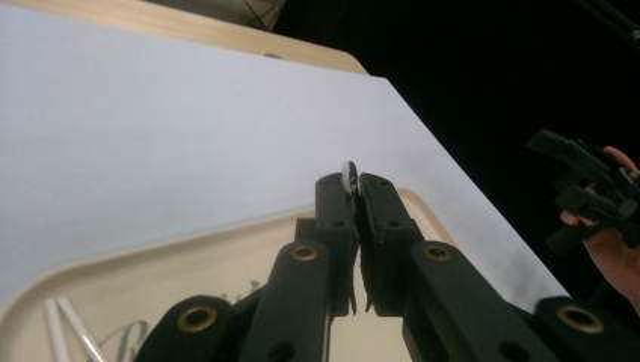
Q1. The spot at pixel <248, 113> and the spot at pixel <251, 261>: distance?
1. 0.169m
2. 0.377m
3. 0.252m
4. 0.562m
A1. 1. 0.169m

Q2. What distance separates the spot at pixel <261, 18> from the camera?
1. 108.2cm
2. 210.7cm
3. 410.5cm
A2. 2. 210.7cm

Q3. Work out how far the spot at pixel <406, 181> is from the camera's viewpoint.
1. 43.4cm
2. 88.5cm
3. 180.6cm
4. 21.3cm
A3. 1. 43.4cm

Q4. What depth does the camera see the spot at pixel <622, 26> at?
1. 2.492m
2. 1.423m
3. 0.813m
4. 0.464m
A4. 3. 0.813m

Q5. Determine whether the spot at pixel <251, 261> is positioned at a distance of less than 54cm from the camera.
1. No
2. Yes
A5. 2. Yes

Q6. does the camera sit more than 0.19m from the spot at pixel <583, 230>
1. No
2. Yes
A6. 2. Yes

